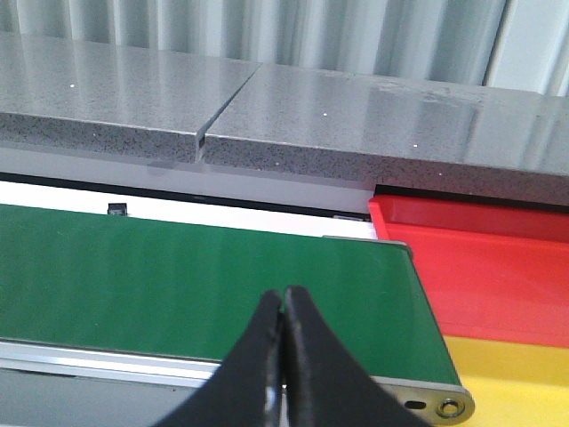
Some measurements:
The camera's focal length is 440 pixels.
Estimate the left/right move needed to align the gripper with the yellow tray at pixel <516, 382>.
Answer:
Right 176 mm
How far in front of the end effector tip, along its axis, is the yellow tray at pixel <516, 382>?
Answer:
172 mm
how far forward must the claw go to be level with the red tray at pixel <492, 264>
Answer:
342 mm
